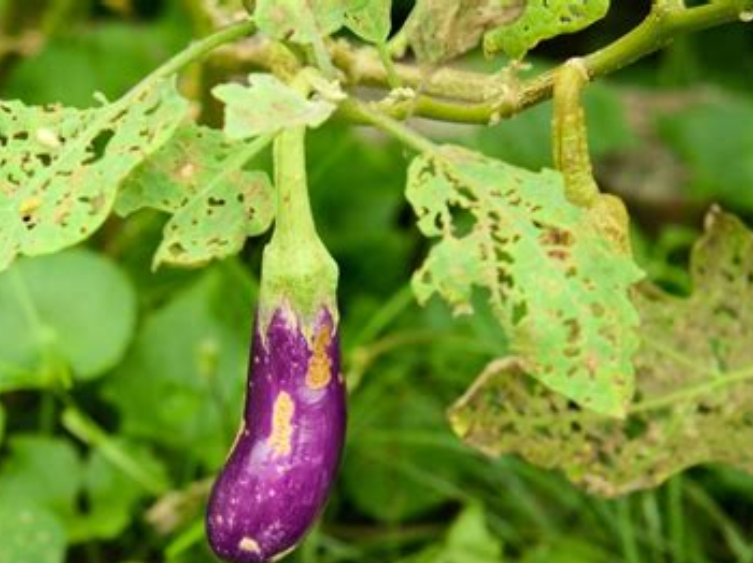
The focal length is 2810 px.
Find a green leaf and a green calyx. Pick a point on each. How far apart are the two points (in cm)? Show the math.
Green leaf: at (18, 190), depth ≈ 95.1 cm
Green calyx: at (295, 243), depth ≈ 92.7 cm
Gap across the image ≈ 9.6 cm
Depth gap = 95.1 - 92.7 = 2.4 cm
Straight-line distance = √(gap across the image² + depth gap²) = √(9.6² + 2.4²) = 9.9 cm
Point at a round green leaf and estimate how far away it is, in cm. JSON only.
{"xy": [52, 316], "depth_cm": 144.1}
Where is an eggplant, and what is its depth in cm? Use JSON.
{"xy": [287, 392], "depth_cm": 94.8}
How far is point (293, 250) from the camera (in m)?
0.928
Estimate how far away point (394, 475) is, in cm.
150.9
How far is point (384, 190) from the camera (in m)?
1.671
